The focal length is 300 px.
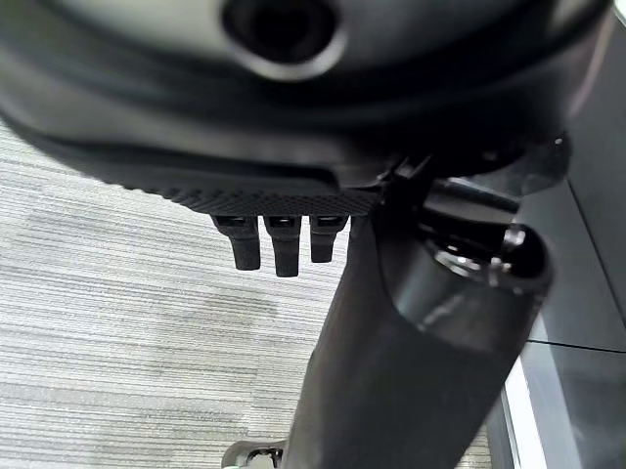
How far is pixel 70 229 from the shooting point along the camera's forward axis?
53.3 centimetres

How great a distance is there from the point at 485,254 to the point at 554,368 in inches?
24.24

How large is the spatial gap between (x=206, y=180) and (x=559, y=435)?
0.667 metres

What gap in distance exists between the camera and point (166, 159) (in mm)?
67

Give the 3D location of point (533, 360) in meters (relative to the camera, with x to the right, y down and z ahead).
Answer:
(0.360, 0.198, 0.517)

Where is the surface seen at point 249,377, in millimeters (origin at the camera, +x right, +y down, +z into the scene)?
(-139, 237, 534)

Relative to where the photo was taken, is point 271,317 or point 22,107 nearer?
point 22,107

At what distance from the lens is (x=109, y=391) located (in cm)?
47.1

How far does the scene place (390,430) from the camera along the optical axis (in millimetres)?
77

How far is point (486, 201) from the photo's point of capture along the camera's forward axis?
0.072 meters

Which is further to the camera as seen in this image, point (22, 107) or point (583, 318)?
point (583, 318)

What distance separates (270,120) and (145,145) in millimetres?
28

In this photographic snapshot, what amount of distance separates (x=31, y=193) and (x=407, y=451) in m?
0.734

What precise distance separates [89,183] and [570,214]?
1.021 metres

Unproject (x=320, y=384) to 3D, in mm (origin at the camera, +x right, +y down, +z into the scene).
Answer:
(-2, 45, 96)

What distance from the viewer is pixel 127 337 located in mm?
503

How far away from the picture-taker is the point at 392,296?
0.233 feet

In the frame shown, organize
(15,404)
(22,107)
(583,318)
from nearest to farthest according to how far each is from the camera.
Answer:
1. (22,107)
2. (15,404)
3. (583,318)

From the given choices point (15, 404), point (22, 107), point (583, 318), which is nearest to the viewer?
point (22, 107)

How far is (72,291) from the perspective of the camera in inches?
19.79

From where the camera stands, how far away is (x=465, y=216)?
0.074 metres

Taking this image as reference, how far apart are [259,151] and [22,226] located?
2.243ft
